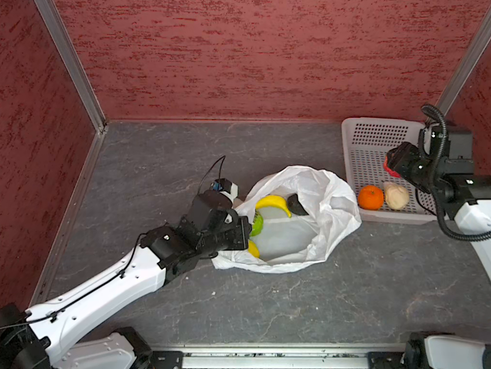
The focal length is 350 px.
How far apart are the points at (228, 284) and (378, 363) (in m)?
0.376
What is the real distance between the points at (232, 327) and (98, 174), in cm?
62.2
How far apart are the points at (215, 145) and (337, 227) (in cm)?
53.1
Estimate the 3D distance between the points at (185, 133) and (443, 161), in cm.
84.1
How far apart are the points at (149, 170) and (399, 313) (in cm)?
80.3
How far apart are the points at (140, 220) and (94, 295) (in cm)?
53.6
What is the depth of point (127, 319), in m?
0.826
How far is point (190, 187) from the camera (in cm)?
106.2
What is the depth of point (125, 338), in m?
0.653
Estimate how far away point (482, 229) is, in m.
0.508
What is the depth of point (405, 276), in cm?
90.7
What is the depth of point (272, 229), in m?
0.975
